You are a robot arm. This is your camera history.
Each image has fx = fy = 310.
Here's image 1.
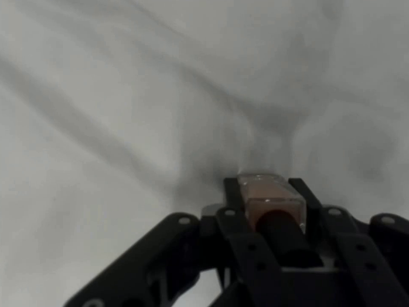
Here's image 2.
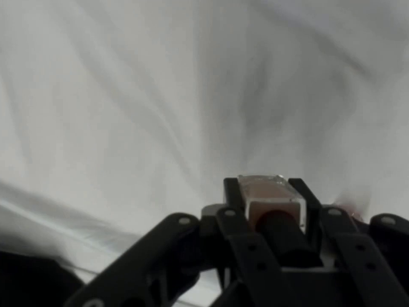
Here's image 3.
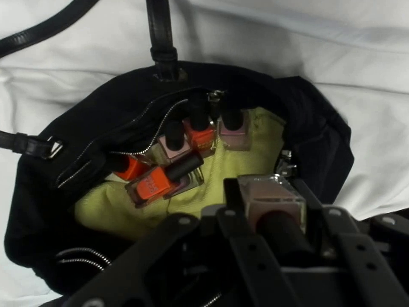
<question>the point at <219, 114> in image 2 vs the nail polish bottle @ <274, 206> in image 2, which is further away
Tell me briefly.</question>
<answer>The more distant is the point at <219, 114> in image 2.</answer>
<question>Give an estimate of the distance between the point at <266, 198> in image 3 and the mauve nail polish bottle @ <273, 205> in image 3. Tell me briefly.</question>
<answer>Around 0.2 inches, point to point.</answer>
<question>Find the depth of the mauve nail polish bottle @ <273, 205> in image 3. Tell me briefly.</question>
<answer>Close to 5.6 inches.</answer>
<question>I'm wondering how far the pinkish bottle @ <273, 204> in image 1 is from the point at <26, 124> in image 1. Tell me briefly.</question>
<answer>That's roughly 5.4 inches.</answer>
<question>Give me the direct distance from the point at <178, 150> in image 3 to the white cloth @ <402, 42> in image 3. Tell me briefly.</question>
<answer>9.2 inches</answer>
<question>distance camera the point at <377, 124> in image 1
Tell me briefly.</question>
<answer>It's 6.9 inches away.</answer>
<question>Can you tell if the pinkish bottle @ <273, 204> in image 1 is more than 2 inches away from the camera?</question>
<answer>yes</answer>
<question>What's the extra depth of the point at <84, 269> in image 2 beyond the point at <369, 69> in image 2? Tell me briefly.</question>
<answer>Around 3.0 inches deeper.</answer>
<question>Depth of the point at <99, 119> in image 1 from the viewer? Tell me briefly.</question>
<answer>Looks like 6.8 inches.</answer>
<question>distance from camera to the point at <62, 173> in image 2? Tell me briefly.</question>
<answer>Roughly 10.4 inches from the viewpoint.</answer>
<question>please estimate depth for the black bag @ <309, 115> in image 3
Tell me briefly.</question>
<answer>I'd estimate 8.9 inches.</answer>
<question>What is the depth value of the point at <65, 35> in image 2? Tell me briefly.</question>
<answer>It's about 8.8 inches away.</answer>
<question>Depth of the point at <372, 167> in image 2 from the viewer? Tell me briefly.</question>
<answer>10.0 inches.</answer>
